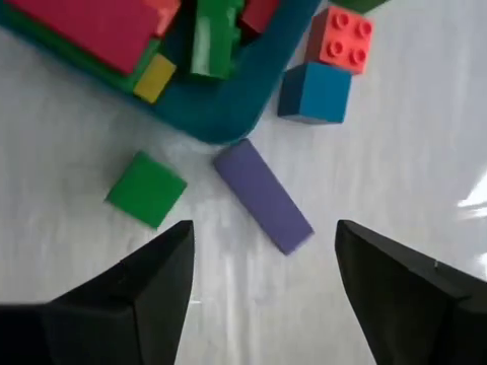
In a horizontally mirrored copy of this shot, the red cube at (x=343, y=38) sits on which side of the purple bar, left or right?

left

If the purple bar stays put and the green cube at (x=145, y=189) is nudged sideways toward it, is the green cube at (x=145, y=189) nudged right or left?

right

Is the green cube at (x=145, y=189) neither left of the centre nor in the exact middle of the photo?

no

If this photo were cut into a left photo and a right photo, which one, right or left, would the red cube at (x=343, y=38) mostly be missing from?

left

